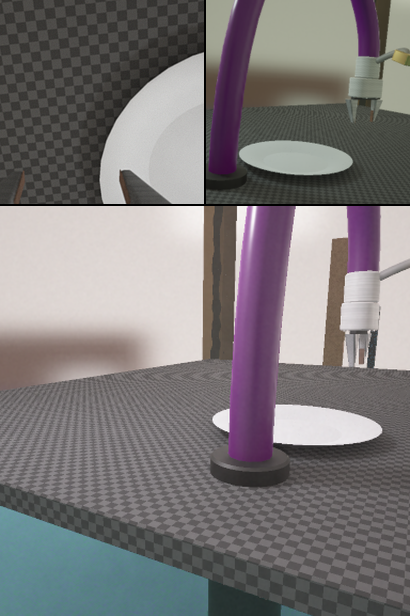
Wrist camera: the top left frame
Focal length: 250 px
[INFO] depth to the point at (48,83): 238 mm
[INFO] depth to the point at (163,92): 240 mm
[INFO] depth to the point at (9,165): 258 mm
